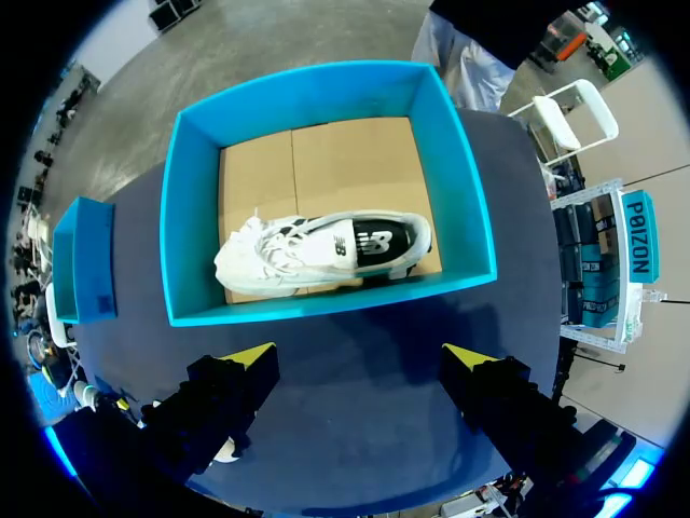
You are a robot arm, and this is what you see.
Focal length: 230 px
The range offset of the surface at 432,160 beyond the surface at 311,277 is 6 cm.
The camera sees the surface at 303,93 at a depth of 25 cm.
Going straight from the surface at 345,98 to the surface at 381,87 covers 6 cm.
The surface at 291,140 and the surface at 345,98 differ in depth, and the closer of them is the surface at 345,98.
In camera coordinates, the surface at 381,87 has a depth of 26 cm.
